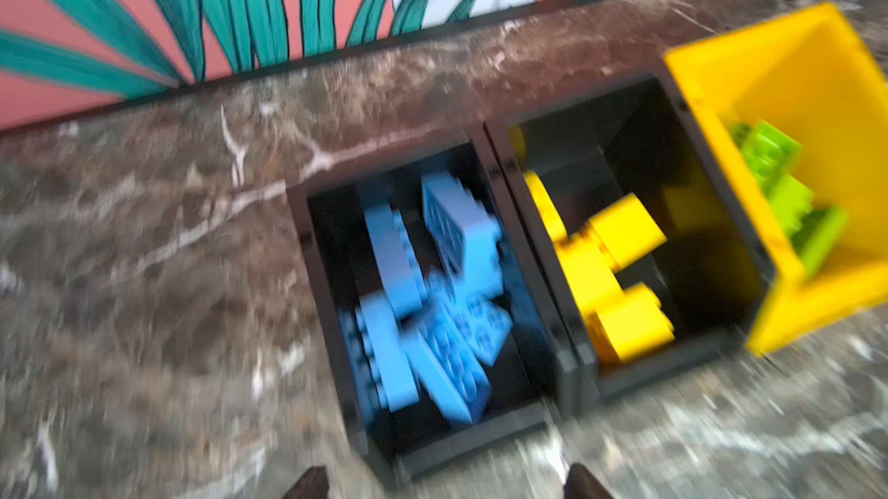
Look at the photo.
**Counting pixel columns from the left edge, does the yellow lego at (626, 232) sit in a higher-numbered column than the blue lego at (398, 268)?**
Yes.

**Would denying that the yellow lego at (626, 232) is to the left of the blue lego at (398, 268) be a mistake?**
No.

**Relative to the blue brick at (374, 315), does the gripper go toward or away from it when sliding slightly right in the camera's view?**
Away from.

